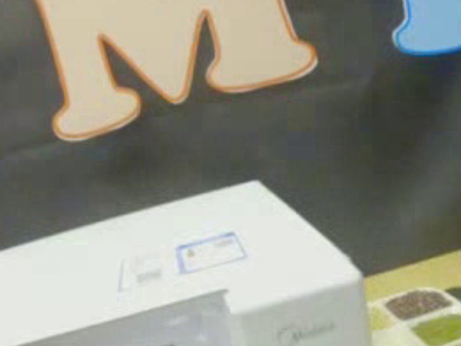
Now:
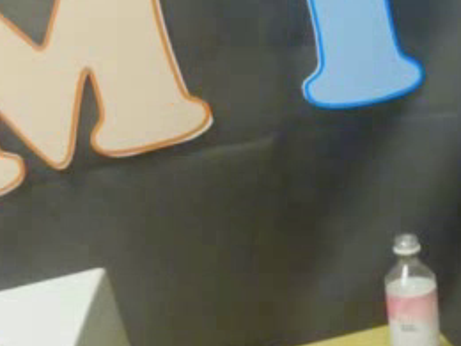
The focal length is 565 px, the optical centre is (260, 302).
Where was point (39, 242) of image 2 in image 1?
[155, 173]
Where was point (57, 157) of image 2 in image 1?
[174, 92]
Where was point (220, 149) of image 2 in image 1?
[320, 89]
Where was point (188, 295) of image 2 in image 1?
hidden
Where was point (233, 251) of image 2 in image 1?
[334, 181]
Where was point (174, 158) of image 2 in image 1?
[279, 96]
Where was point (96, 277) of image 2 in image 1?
[256, 187]
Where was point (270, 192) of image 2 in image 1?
[366, 128]
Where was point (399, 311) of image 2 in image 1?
out of view
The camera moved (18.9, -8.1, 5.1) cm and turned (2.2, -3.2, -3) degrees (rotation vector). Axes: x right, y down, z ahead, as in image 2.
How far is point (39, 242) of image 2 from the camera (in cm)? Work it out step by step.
Match in image 1: (155, 173)
Lens distortion: too large to triangulate
Estimated depth ≈ 68.3 cm
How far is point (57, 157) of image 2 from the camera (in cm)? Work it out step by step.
Match in image 1: (174, 92)
Lens distortion: too large to triangulate
Estimated depth ≈ 63.7 cm
